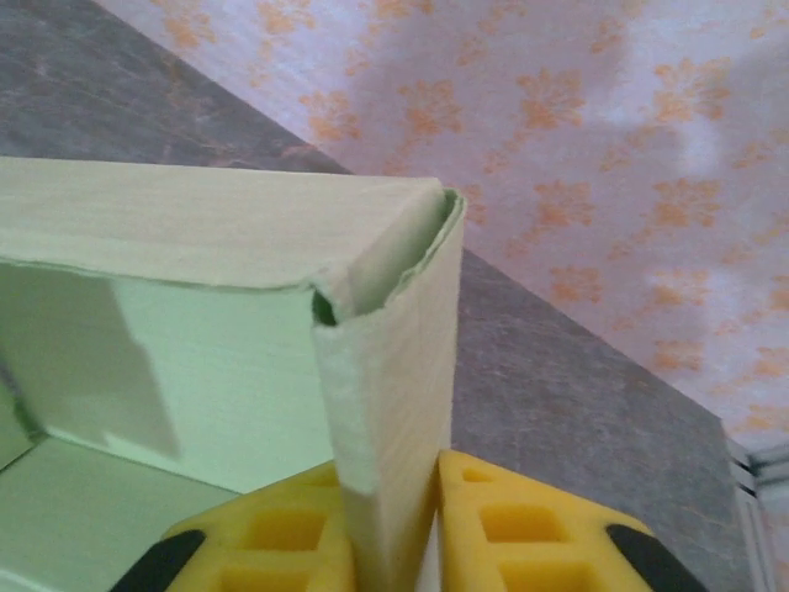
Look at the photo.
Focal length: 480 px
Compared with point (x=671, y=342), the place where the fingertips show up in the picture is lower.
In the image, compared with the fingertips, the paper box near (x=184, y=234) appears higher.
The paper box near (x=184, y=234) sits 5.9 centimetres from the gripper's fingertips.
